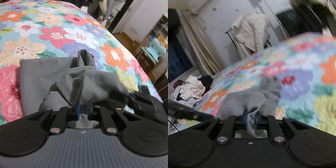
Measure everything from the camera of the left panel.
Operator: Now find how far the chair @ (151, 51) is from the floral quilt @ (32, 38).
Robot: 1971 millimeters
Operator: Between the chair @ (151, 51) and the grey garment @ (40, 77), what's closest to the camera?
Robot: the grey garment
Operator: Farther one, the spot at pixel (108, 12) or the spot at pixel (20, 79)?
Robot: the spot at pixel (108, 12)
